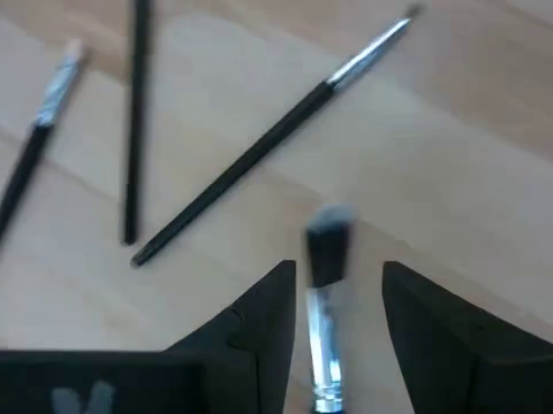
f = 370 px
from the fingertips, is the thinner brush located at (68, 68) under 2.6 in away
no
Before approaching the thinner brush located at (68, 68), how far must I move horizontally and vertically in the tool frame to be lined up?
4.4 in to the left, 2.2 in up
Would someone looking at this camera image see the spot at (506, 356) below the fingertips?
yes
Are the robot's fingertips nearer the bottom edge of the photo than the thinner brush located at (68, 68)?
yes
